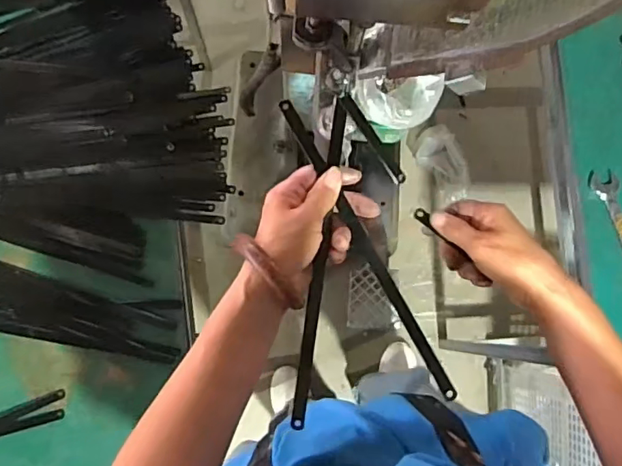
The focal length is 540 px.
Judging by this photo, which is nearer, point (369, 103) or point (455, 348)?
point (369, 103)

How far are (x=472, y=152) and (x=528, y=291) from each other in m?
1.246

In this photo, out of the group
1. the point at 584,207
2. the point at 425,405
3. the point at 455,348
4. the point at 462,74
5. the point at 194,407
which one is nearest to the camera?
the point at 462,74

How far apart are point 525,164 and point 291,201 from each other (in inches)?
52.35

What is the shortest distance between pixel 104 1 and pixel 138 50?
0.101m

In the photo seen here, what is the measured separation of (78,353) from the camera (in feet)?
2.361

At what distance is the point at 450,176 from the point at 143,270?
41.74 inches

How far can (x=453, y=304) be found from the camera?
4.974 ft

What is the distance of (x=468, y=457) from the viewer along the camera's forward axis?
0.461 meters

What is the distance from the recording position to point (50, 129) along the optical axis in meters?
0.749

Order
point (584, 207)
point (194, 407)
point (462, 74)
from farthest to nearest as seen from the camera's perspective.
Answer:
1. point (584, 207)
2. point (194, 407)
3. point (462, 74)

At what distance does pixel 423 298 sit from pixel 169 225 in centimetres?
95.8

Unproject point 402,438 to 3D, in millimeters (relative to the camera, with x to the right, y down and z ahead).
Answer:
(80, 181, 470)

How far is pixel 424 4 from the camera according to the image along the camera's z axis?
0.273 metres

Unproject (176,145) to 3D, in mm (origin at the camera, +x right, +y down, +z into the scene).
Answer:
(-185, -121, 750)

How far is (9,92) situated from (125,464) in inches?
23.81

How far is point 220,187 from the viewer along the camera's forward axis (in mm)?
752

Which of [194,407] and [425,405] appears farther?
[425,405]

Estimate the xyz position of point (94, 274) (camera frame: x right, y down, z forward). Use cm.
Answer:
(-29.3, 5.6, 74.5)

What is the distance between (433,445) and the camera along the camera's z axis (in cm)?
46.2

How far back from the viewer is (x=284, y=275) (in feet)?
1.382

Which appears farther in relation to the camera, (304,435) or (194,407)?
(304,435)

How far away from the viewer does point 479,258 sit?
0.466 m
